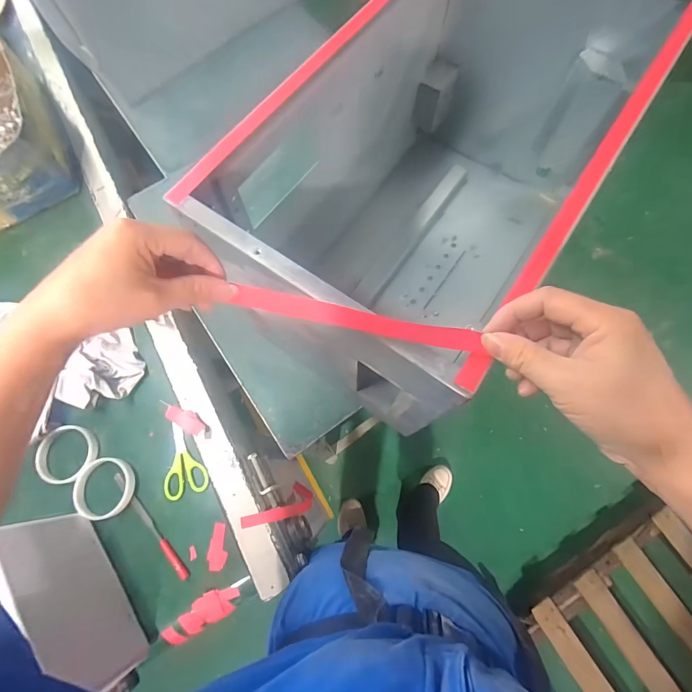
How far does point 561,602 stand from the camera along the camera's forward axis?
1.042 m

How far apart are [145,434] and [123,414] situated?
4.9 centimetres

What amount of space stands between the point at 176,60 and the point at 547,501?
60.50 inches

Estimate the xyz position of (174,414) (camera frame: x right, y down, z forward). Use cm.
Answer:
(-26.5, 10.7, 55.5)

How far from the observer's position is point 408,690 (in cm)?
19.7

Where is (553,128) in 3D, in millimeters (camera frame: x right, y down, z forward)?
(319, -336, 553)

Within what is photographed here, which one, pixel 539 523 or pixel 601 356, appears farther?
pixel 539 523

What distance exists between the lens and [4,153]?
0.605 meters

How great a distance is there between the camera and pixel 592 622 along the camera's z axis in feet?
3.414

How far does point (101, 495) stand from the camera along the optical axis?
1.725ft

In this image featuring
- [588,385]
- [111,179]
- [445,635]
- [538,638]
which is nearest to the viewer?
[588,385]

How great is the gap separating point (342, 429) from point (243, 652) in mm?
776

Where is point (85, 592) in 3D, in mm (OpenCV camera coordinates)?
(-318, 301, 436)

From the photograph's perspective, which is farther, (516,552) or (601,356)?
(516,552)

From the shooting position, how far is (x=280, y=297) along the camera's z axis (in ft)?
0.824

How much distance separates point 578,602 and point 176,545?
1147 mm

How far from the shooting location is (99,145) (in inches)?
29.89

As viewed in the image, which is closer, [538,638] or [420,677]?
[420,677]

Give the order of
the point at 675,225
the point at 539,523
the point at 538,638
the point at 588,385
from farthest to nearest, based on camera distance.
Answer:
the point at 675,225 > the point at 539,523 > the point at 538,638 > the point at 588,385

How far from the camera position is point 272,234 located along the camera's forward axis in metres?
0.464

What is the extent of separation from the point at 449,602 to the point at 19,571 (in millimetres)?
457

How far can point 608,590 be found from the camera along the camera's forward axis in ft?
3.325

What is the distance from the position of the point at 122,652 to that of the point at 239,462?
25.1cm
